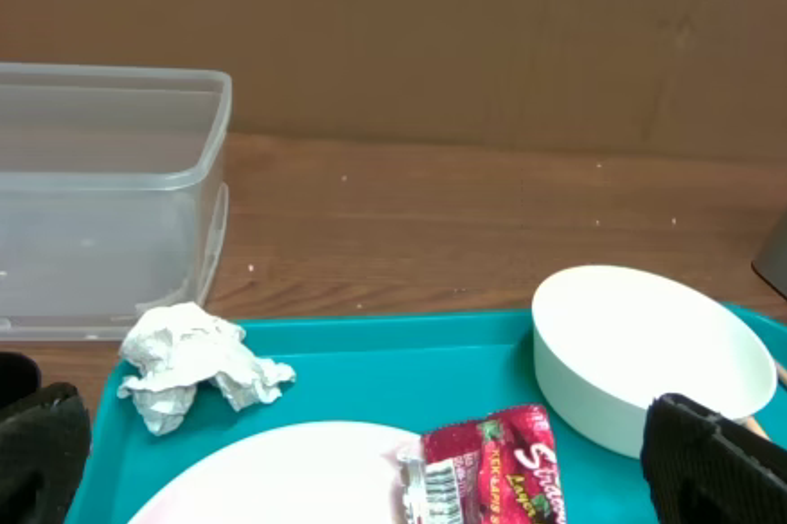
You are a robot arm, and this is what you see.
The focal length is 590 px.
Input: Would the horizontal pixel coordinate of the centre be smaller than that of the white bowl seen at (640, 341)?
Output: yes
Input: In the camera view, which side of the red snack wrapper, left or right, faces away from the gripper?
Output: right
